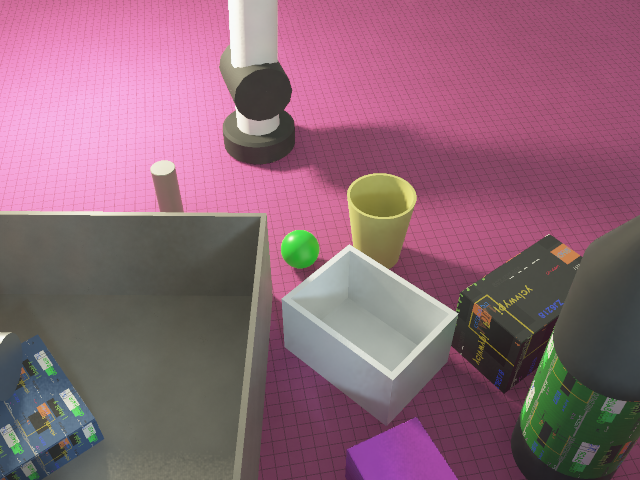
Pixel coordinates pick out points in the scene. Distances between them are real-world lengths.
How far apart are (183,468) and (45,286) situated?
26.3 cm

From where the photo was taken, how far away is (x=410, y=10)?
119.3 centimetres

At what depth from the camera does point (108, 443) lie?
604 mm

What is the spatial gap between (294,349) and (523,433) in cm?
22.7

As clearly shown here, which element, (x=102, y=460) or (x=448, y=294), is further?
(x=448, y=294)

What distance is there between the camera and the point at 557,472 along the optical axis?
1.796 ft

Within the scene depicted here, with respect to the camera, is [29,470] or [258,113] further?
[258,113]

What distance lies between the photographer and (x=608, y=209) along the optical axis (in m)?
0.826

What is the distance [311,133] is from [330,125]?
33mm

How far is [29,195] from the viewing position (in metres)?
0.844

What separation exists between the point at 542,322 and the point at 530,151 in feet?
1.221

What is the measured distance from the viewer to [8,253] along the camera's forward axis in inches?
26.85

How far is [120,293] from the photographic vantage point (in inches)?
28.51

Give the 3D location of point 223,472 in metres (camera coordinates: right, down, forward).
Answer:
(-0.083, 0.201, 0.584)

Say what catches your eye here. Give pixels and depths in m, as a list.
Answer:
- ball (300, 249): 0.727 m
- cup (380, 203): 0.755 m

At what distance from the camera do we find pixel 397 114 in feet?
3.177

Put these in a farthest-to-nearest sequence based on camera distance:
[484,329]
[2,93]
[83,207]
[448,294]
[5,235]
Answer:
[2,93] > [83,207] > [448,294] > [5,235] > [484,329]

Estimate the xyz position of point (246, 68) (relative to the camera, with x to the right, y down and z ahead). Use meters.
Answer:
(-0.087, -0.204, 0.803)
